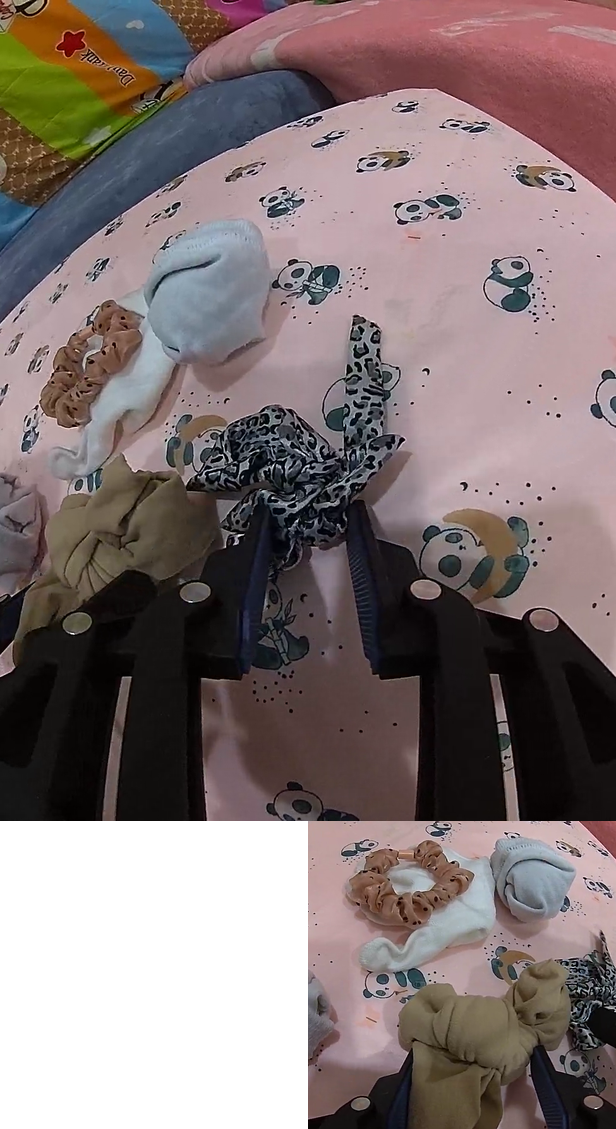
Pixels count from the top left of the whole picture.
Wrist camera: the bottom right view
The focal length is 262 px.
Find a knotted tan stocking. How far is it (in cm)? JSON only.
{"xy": [472, 1044], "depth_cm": 9.8}
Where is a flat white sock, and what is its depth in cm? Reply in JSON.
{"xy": [439, 938], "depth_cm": 14.1}
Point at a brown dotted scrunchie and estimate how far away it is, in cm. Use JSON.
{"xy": [409, 887], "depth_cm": 14.4}
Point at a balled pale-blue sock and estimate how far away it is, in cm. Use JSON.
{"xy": [532, 883], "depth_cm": 14.7}
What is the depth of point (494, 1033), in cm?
10.2
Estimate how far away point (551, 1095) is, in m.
0.09
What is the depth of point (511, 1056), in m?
0.10
